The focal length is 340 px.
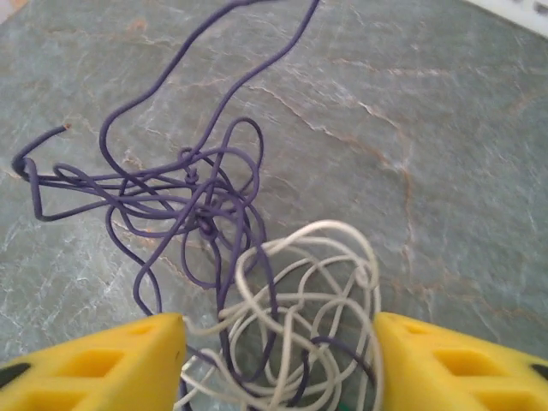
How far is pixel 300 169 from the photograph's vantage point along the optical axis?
6.18 inches

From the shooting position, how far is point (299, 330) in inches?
5.05

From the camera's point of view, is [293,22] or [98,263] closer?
[98,263]

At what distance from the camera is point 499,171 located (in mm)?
130

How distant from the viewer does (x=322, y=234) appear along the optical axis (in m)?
0.14

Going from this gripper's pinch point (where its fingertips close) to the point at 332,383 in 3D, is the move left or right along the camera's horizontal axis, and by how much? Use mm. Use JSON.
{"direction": "right", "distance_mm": 19}

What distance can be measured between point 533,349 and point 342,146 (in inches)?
4.01

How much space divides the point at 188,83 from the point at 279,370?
169mm

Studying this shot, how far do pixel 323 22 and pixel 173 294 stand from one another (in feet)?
0.56

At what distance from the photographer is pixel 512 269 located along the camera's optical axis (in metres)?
0.12

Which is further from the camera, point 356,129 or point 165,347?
point 356,129

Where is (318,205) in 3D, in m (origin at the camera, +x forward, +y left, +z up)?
(0.147, -0.018, -0.001)

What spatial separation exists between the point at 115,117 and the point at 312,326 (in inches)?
6.85

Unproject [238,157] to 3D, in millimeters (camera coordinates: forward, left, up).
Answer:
(171, 20, 23)

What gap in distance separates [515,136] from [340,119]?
0.07 metres

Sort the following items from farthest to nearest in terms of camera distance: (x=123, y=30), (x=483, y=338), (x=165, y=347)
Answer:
(x=123, y=30) → (x=483, y=338) → (x=165, y=347)

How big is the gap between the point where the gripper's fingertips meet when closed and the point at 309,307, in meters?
0.04

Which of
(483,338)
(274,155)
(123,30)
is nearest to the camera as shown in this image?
(483,338)

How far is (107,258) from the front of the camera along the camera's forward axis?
17.0 cm

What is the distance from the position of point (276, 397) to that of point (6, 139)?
0.862ft

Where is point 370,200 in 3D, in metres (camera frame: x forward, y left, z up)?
(0.141, -0.039, 0.001)

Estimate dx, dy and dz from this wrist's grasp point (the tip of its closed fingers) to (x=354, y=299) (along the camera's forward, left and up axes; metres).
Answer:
(0.033, -0.029, -0.001)

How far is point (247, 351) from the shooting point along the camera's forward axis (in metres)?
0.13

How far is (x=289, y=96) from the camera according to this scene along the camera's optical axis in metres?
0.18

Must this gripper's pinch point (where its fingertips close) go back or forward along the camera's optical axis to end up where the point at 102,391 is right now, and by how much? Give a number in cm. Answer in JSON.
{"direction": "back", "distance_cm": 3.8}

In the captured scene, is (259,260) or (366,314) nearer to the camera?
(366,314)

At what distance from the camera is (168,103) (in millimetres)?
205
